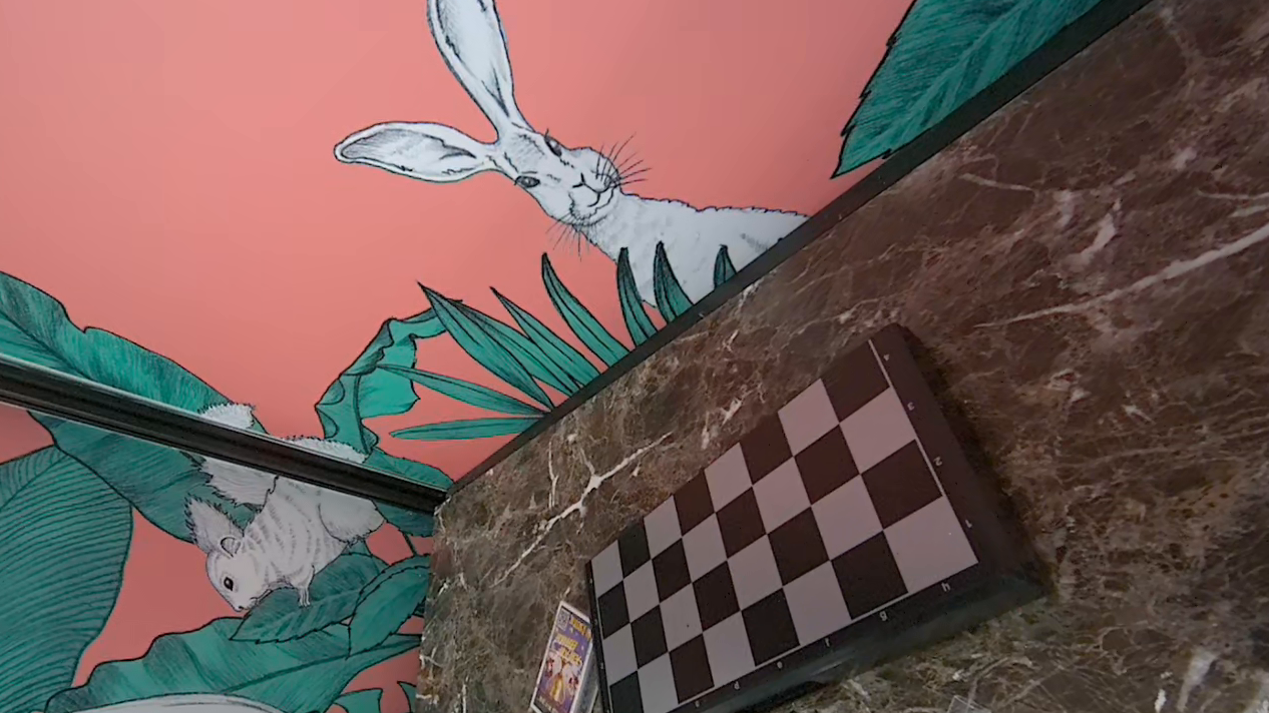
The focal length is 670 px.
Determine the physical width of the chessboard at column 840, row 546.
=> Around 14 cm across.
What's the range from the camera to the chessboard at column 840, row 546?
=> Maybe 35 cm.
